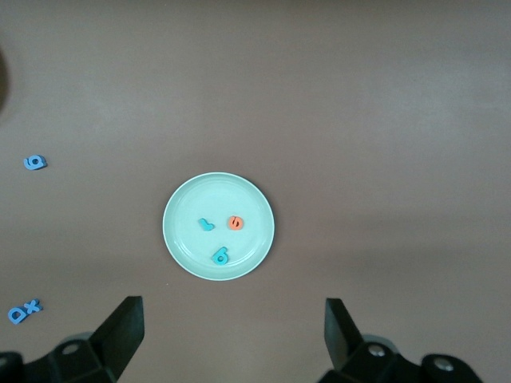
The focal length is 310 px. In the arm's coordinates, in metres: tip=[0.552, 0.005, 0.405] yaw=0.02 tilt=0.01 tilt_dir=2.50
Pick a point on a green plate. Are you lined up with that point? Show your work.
Green plate: pixel (239, 195)
Where the gripper would land: (251, 201)
Gap right in the picture: about -0.021 m
Gap up in the picture: about 0.011 m
Picture right, in the arm's axes = (cos(yaw), sin(yaw)) = (cos(0.02), sin(0.02)) = (1.000, 0.020)
Picture up, in the arm's axes = (-sin(yaw), cos(yaw)) = (-0.020, 1.000)
Move = gap right * picture right + gap up * picture up = -0.021 * (1.000, 0.020) + 0.011 * (-0.020, 1.000) = (-0.021, 0.011) m
Goal = tip + move = (0.552, 0.005) + (-0.021, 0.011) = (0.531, 0.016) m
Length of the move = sqrt((-0.021)^2 + 0.011^2) = 0.024 m
Lined up (within 0.02 m)? 0.024 >= 0.02, so no
